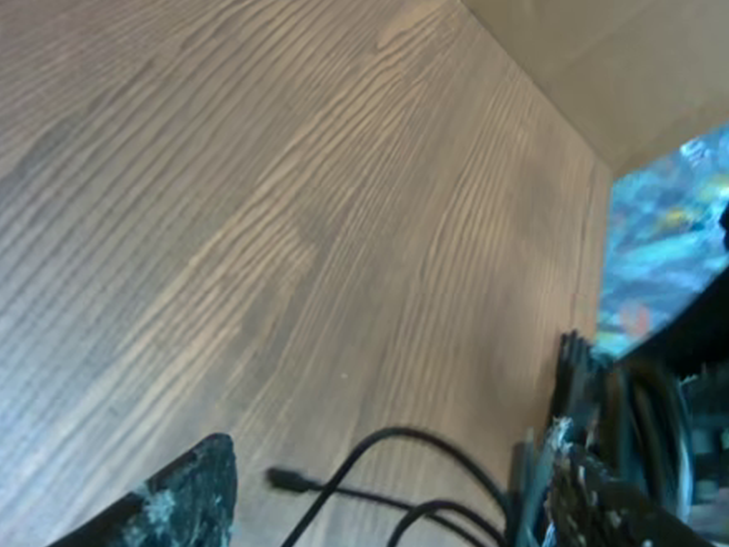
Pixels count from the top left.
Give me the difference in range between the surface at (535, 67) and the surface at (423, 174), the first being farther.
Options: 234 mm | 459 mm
234 mm
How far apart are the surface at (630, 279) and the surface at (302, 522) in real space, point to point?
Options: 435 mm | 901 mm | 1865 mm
901 mm
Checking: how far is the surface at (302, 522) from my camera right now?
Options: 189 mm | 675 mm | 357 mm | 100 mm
357 mm
